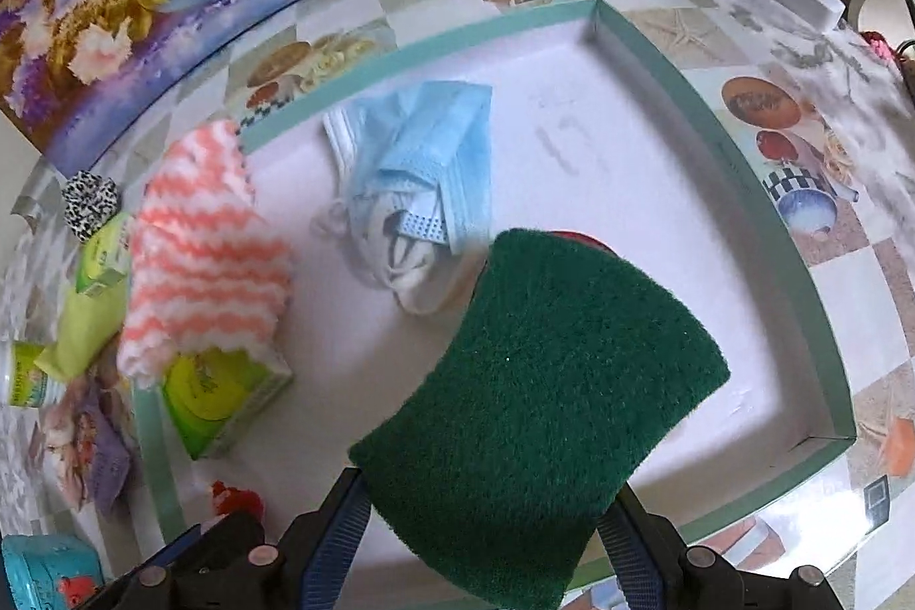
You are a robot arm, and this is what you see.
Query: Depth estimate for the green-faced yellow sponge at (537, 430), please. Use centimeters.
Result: 9.9 centimeters
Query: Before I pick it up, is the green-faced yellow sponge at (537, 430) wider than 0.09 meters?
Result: No
